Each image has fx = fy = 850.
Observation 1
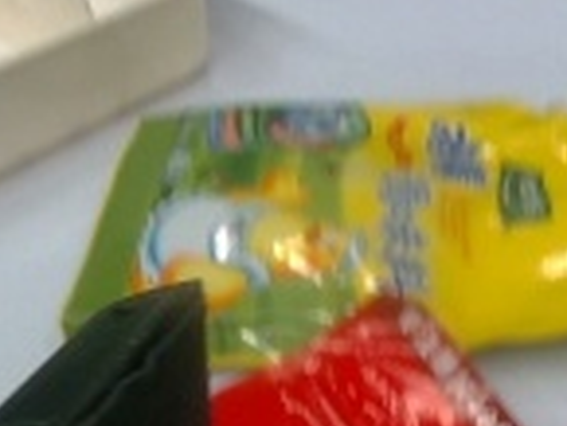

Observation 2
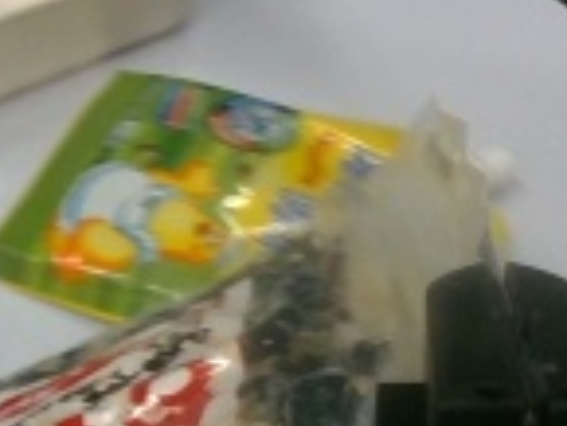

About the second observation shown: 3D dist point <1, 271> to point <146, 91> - 11.0 centimetres.
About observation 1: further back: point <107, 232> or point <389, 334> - Point <107, 232>.
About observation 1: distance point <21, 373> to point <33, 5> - 18.8 centimetres.
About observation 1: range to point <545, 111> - 35.1 centimetres.
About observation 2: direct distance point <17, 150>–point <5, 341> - 10.6 centimetres.
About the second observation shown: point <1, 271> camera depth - 36.6 centimetres.
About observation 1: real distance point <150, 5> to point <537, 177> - 17.7 centimetres.
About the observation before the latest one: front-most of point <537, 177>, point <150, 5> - Point <537, 177>.
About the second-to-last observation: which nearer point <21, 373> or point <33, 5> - Point <21, 373>.
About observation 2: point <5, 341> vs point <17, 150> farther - Point <17, 150>.
